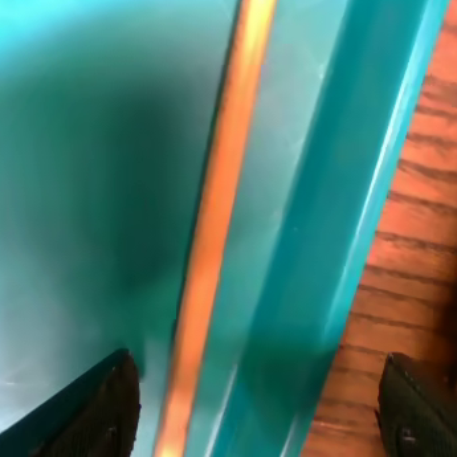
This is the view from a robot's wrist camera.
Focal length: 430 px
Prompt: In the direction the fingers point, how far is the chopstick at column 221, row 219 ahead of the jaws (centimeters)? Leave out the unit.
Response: 1.6

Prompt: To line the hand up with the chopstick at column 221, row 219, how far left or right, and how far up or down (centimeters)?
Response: 0.8 to the left, then 3.0 up

